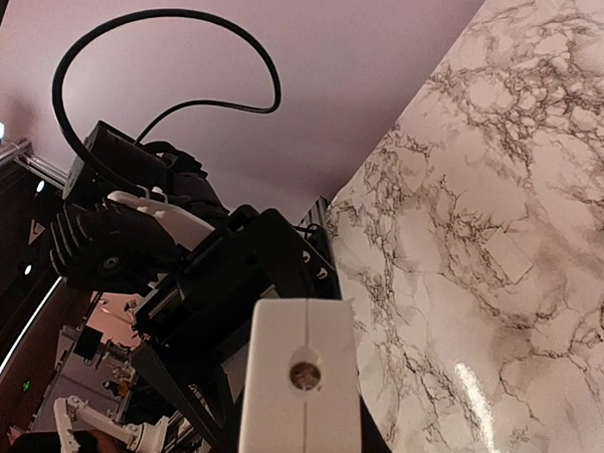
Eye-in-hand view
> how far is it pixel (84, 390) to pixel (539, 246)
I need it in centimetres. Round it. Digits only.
384
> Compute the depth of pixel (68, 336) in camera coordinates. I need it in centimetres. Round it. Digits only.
290
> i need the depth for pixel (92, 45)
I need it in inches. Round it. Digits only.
22
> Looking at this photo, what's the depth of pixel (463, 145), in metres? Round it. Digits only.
0.41
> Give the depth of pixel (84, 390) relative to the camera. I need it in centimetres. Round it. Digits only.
273
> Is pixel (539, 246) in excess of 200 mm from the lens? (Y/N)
Y
